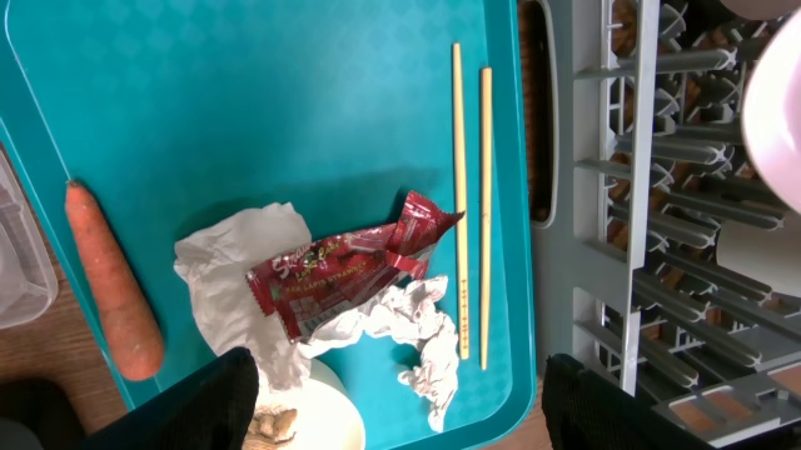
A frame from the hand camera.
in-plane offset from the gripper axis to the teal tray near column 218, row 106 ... 0.111 metres left, 0.029 metres up
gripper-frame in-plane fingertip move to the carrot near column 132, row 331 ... 0.166 metres left, 0.096 metres down
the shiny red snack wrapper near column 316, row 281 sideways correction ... 0.053 metres left
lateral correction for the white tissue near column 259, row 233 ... left
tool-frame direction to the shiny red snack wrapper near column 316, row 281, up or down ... down
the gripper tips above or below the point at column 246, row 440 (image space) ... above
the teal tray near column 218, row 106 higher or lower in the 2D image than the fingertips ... higher
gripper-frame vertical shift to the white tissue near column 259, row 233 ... 0.046 metres down
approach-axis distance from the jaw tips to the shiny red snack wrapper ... 0.142 metres
